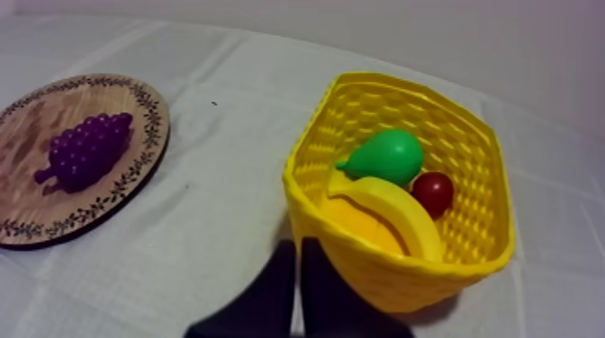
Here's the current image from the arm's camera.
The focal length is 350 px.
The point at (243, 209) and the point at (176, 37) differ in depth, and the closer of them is the point at (243, 209).
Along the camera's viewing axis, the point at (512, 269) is 33 centimeters out.
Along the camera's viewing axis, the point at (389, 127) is 38 centimeters out.
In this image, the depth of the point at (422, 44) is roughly 59 centimeters.
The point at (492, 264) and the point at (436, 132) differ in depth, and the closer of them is the point at (492, 264).
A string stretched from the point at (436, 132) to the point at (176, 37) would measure 48 centimeters.
